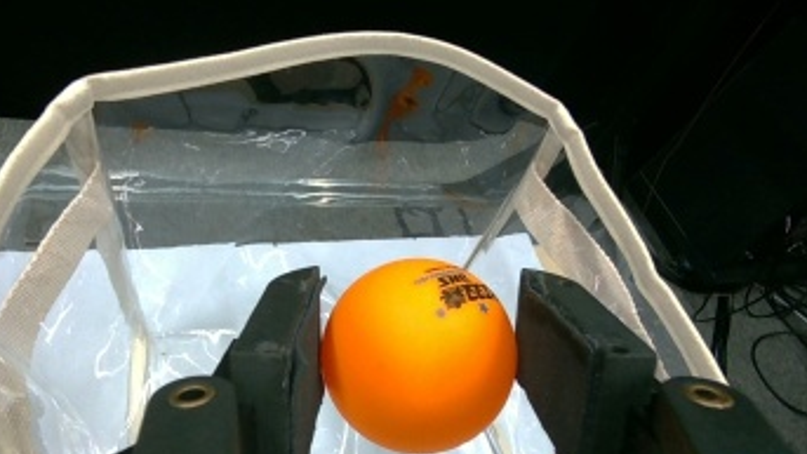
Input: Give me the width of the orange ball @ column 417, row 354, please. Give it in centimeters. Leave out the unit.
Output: 3.3
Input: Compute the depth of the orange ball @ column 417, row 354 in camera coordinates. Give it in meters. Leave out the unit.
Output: 0.078
